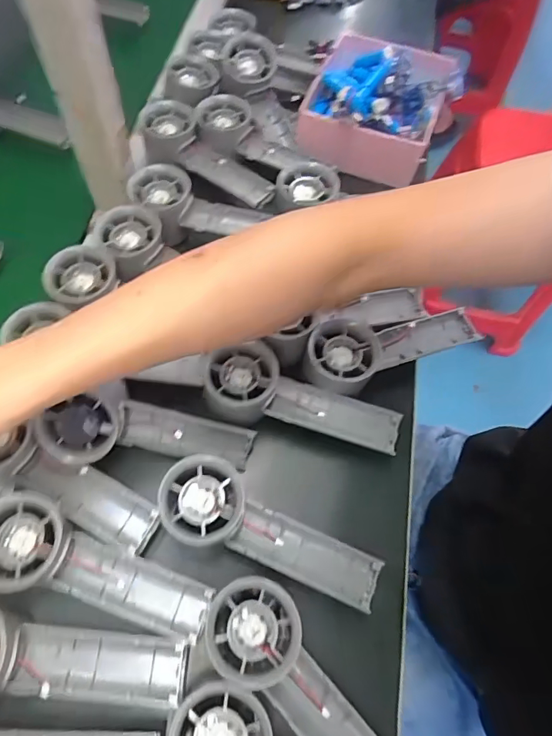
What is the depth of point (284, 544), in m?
0.311
